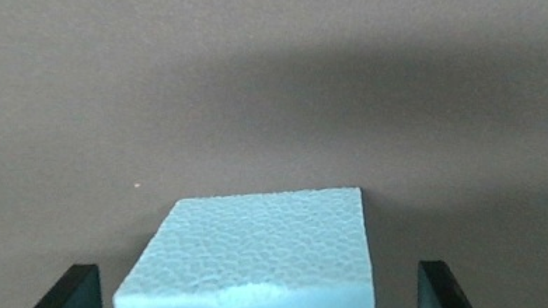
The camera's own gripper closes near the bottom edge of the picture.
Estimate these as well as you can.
What is the fingertip distance to the blue block at (245, 307), in inches? Use a full sentence. The Euclidean distance from the gripper fingertips to the blue block at (245, 307) is 2.1 in.
